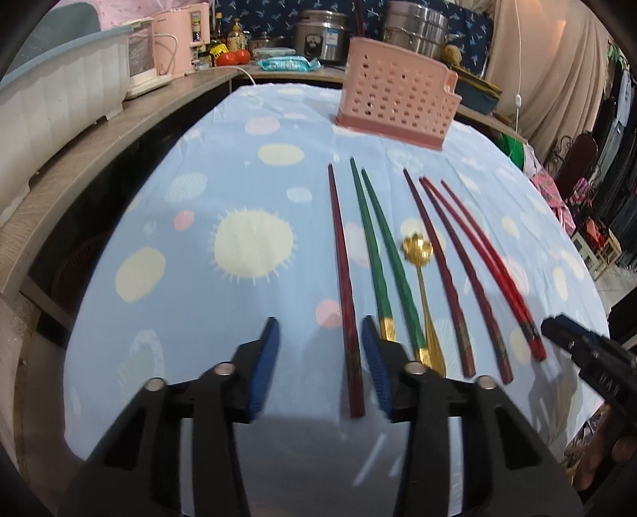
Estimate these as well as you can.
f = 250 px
- Which would the camera see as farther away: the single dark red chopstick located at (345, 286) or the pink perforated utensil holder located at (394, 96)?
= pink perforated utensil holder
- Could you estimate how far the gold spoon located at (422, 286) is from the camera? Answer in centimetres. Just the number.
= 17.3
- Okay, the spot at (317, 239) versus the desk located at (199, 278): which one's closer to the camera?
= desk located at (199, 278)
